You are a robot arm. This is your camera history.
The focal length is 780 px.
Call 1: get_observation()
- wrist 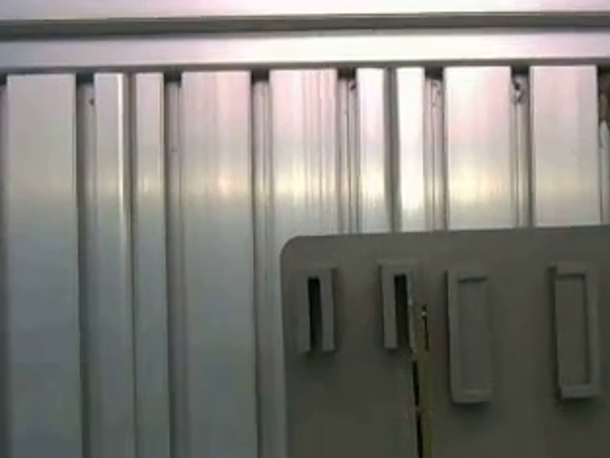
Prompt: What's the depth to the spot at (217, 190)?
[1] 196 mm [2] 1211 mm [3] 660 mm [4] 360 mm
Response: 4

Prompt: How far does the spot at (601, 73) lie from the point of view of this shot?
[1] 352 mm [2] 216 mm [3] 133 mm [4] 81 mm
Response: 1

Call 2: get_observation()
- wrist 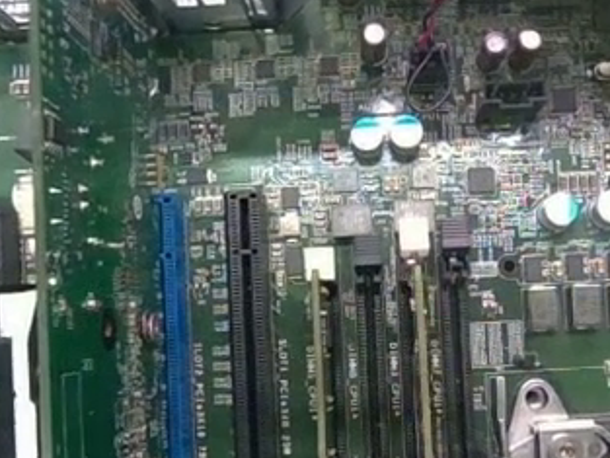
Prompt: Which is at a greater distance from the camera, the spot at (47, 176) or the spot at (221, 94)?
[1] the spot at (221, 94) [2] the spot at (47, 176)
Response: 1

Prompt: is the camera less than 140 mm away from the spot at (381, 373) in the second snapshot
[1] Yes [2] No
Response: 2

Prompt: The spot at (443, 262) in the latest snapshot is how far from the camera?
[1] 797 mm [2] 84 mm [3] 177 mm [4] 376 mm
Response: 3

